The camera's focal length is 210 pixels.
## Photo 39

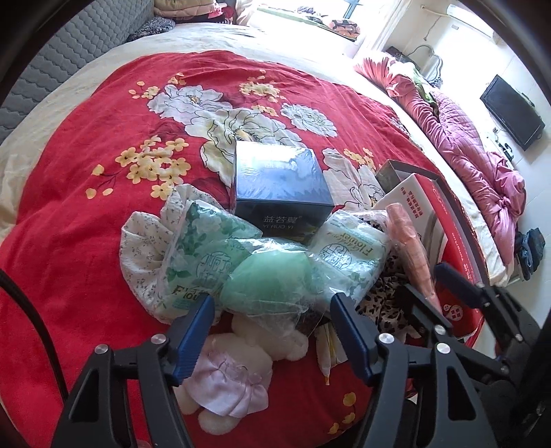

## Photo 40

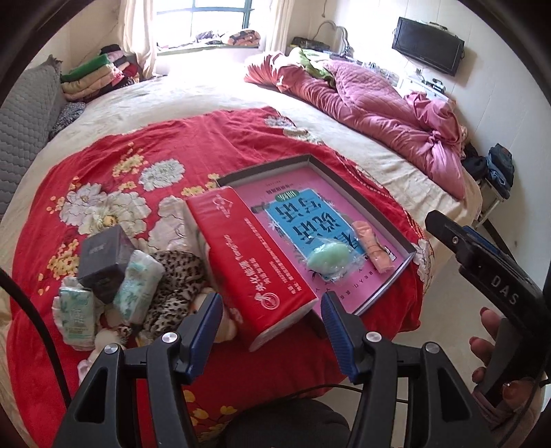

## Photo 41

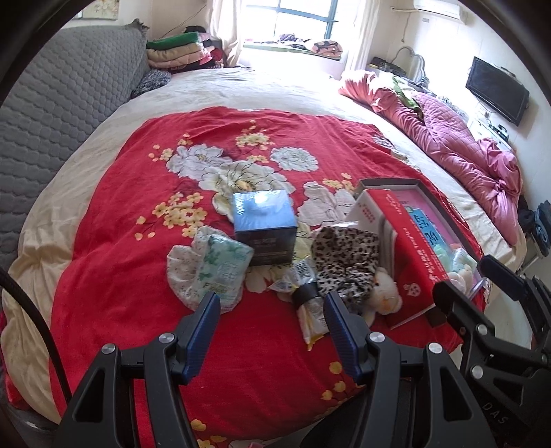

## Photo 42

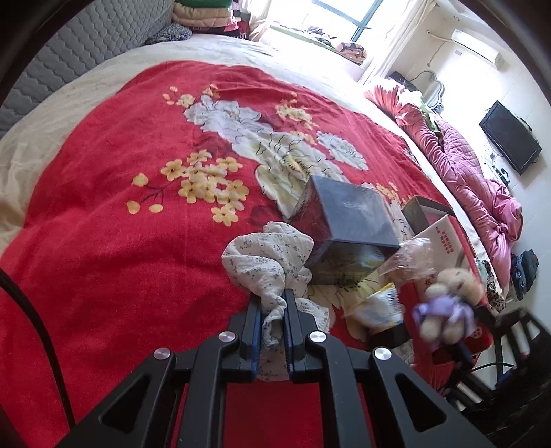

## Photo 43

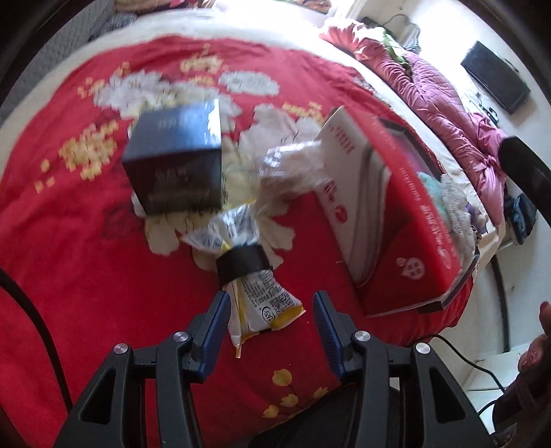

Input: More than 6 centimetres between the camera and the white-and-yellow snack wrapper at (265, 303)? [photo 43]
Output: Yes
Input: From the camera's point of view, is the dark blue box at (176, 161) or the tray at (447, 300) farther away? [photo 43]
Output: The tray
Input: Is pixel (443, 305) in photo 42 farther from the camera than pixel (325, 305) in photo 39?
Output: Yes
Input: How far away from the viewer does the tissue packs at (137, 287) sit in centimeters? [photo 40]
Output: Roughly 19.0 centimetres
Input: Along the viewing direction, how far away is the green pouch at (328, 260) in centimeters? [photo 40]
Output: Roughly 26.8 centimetres
